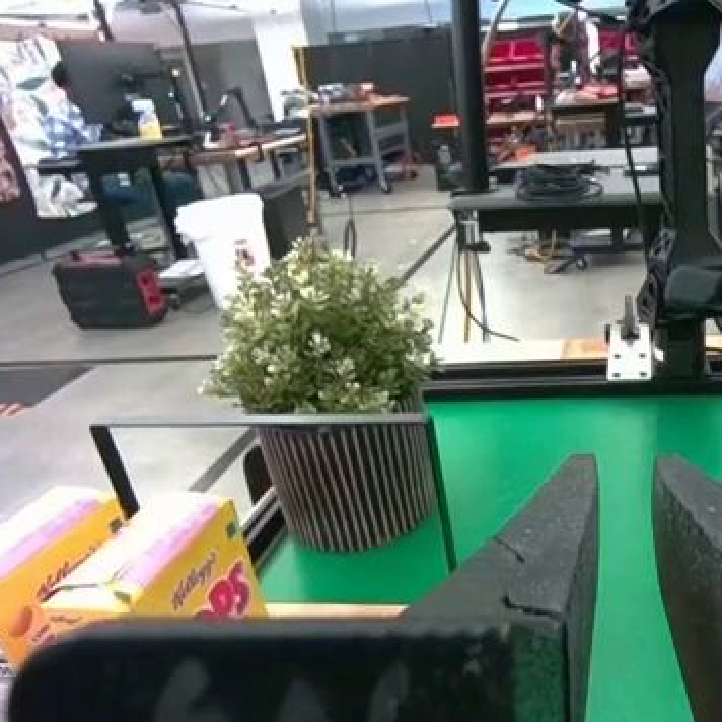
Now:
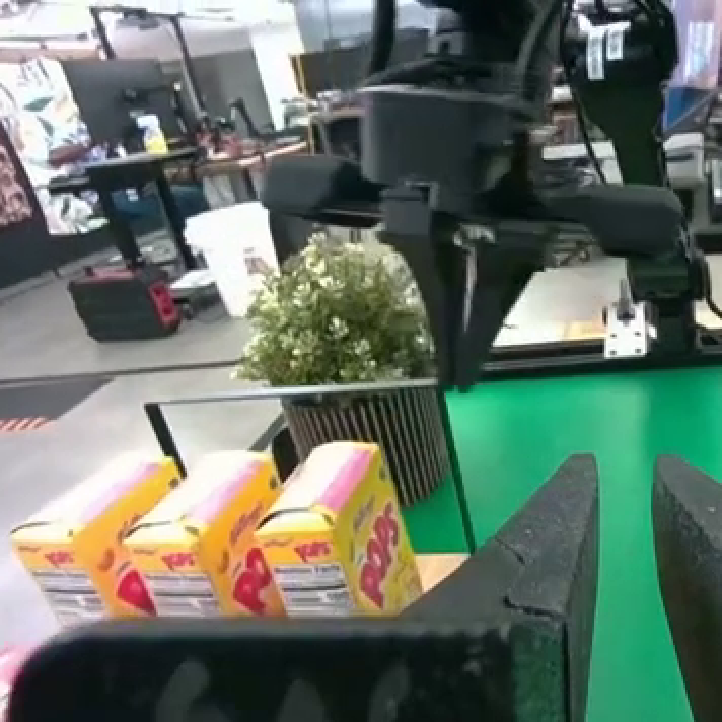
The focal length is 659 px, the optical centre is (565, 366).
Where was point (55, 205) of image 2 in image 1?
[45, 187]
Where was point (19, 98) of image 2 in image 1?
[13, 76]
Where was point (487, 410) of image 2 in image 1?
[479, 433]
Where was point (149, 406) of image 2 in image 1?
[98, 428]
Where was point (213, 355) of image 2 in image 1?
[198, 348]
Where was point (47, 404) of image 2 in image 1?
[24, 391]
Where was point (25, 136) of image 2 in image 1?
[17, 115]
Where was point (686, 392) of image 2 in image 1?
[693, 421]
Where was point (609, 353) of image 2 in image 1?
[612, 376]
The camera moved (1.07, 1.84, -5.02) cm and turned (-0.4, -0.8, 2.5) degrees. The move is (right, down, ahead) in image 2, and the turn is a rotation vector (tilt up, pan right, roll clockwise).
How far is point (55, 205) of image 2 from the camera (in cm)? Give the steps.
Match in image 1: (45, 187)
Lens distortion: too large to triangulate
Estimated depth ≈ 488.8 cm
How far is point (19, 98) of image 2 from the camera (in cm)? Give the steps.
Match in image 1: (13, 76)
Lens distortion: too large to triangulate
Estimated depth ≈ 474.4 cm
